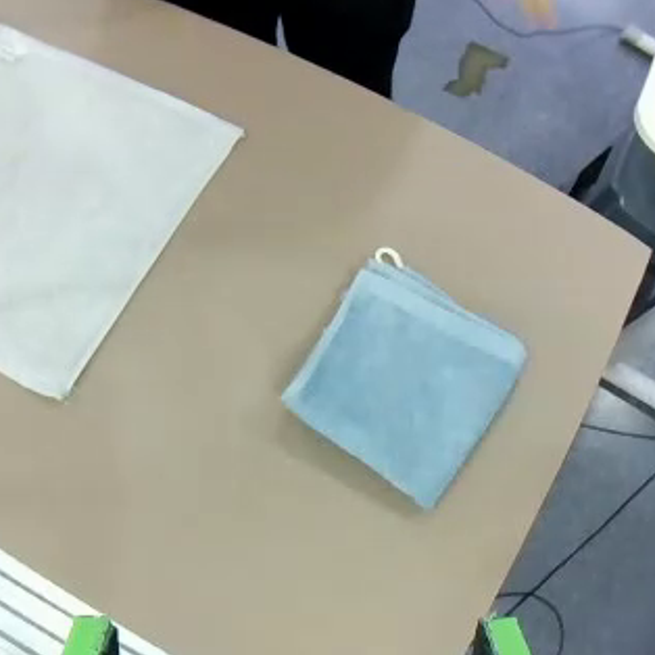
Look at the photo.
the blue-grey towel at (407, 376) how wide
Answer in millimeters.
172
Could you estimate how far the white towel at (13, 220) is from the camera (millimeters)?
724
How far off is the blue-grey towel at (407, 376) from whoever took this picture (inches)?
27.1
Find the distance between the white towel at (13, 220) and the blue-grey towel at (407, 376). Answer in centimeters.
43.0
